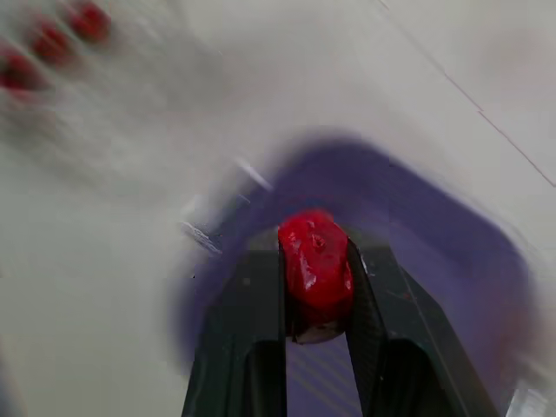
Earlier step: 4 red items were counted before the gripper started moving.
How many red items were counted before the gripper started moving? 4 red items
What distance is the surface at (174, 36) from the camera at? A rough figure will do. 0.27 m
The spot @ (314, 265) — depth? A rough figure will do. 0.07 m
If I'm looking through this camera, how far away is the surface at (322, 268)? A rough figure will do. 0.07 m
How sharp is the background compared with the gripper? The background is much blurrier
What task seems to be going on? The gripper seems to be moving a small red item to or from a purple container.
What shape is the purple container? Roughly rectangular with rounded corners
